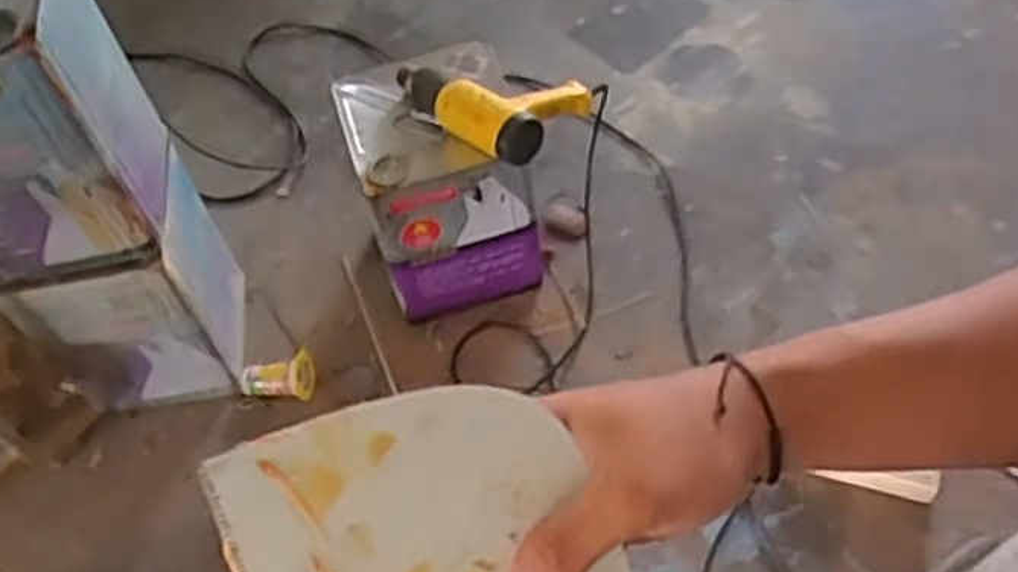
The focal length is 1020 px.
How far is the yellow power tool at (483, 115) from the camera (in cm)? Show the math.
Edges: (397, 84), (594, 104)
Physical size parallel to the image plane ≈ 27.2 cm
Apparent size = √((594 - 397)² + (104 - 84)²) = 198 px
Distance = focal length · physical size / apparent size = 1020 · 27.2 / 198 = 140.1 cm
